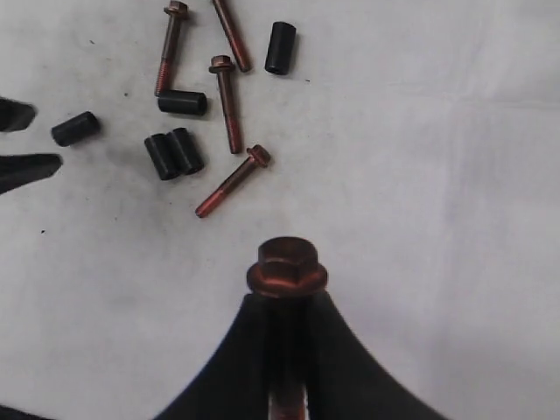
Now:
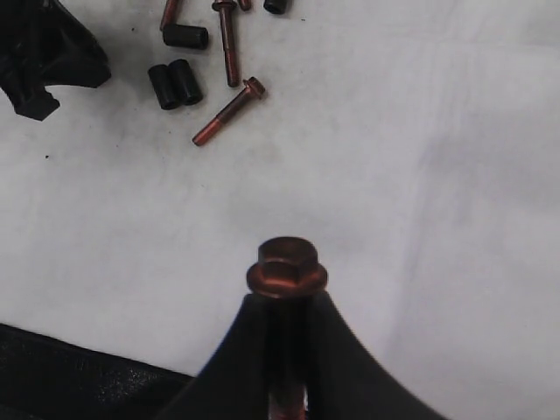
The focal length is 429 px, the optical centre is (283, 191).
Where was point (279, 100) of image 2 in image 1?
[286, 166]
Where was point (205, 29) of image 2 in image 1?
[203, 94]
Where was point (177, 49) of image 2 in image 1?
[174, 116]
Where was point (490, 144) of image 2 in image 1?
[518, 211]
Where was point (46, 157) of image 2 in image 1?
[42, 231]
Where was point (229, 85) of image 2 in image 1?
[232, 152]
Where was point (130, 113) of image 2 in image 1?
[128, 184]
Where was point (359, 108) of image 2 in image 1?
[372, 173]
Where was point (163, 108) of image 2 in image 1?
[162, 179]
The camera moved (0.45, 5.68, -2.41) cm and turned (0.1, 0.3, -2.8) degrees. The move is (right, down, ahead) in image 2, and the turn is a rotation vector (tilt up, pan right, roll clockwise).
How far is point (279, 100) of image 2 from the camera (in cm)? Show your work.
Match in image 1: (286, 166)
Lens distortion: small
Without the rotation = (286, 166) rotated by (-0.1, -0.3, 2.8) degrees = (285, 167)
Parallax in y = 167 - 100 = 67 px
Pixels from centre = 167 - 191 = -24 px
Depth = (focal length × move down - pixels from centre × move ahead) / parallax = (429 × 5.68 - (-24) × (-2.41)) / 67 = (2436.72 - 57.84) / 67 = 2378.88 / 67 = 35.5 cm
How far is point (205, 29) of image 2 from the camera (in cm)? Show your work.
Match in image 1: (203, 94)
Lens distortion: small
Without the rotation = (203, 94) rotated by (-0.1, -0.3, 2.8) degrees = (206, 91)
Parallax in y = 91 - 29 = 62 px
Pixels from centre = 91 - 191 = -100 px
Depth = (focal length × move down - pixels from centre × move ahead) / parallax = (429 × 5.68 - (-100) × (-2.41)) / 62 = (2436.72 - 241) / 62 = 2195.72 / 62 = 35.4 cm
